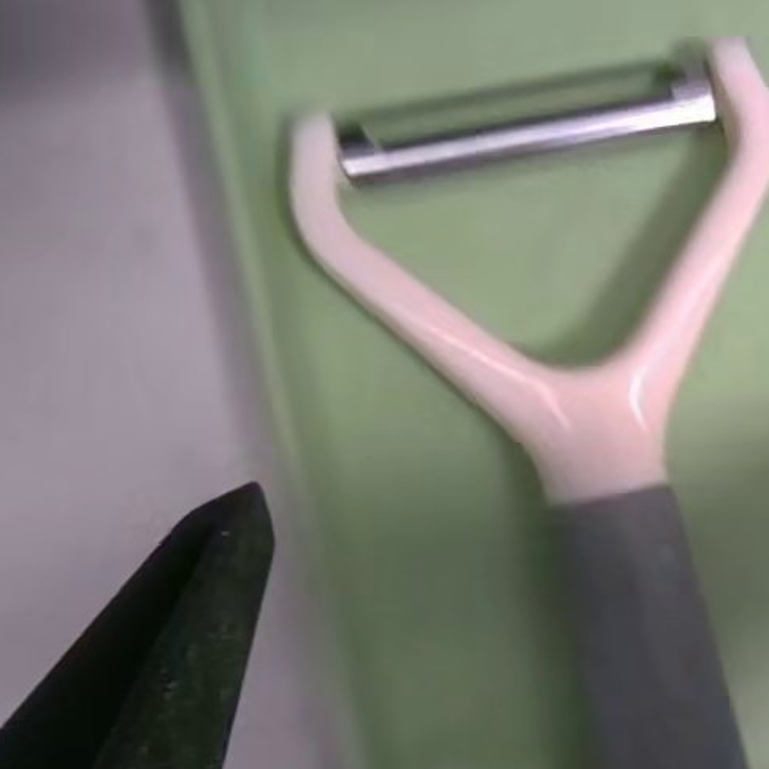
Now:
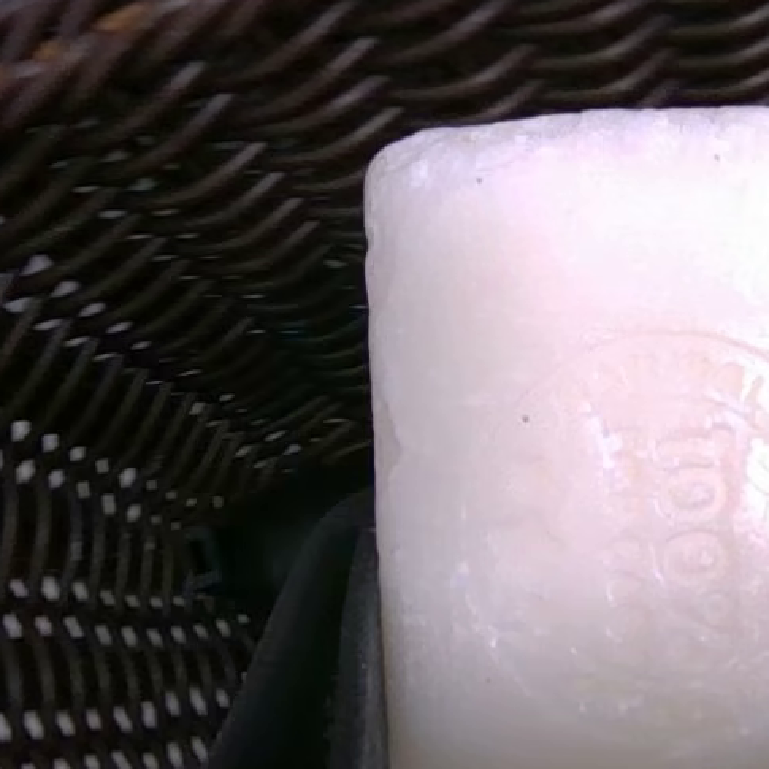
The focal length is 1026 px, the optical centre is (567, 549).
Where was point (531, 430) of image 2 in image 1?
out of view
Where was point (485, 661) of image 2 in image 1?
out of view
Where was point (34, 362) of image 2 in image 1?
out of view
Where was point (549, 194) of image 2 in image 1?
out of view
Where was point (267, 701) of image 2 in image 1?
on the gripper
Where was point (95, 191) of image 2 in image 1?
out of view
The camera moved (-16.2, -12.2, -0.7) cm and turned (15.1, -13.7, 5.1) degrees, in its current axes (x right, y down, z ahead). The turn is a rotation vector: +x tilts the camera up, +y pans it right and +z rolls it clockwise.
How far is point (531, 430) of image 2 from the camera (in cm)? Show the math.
Same point in image 1: out of view, so can't triangulate
Depth by eye ≈ 9.5 cm
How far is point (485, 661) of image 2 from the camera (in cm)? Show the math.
Same point in image 1: out of view, so can't triangulate
Depth by eye ≈ 9.8 cm
